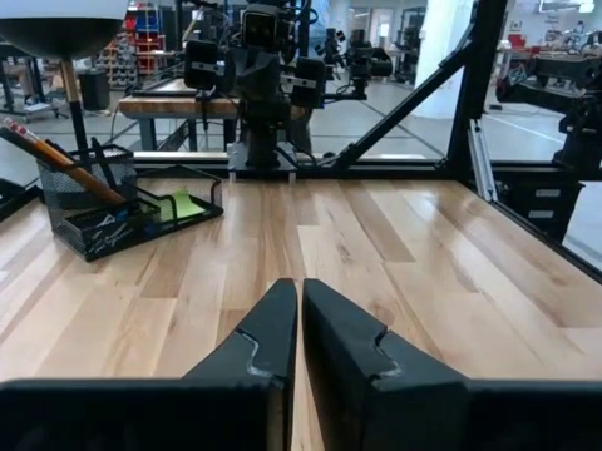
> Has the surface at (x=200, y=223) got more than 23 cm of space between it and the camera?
yep
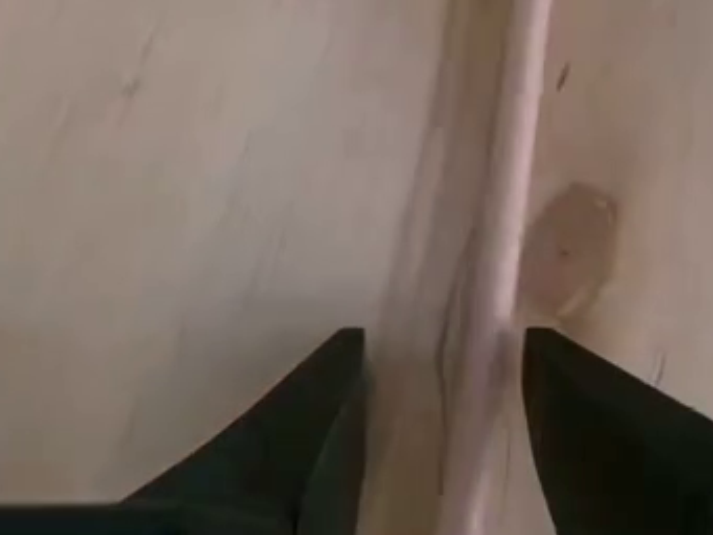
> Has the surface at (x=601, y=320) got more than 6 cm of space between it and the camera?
yep
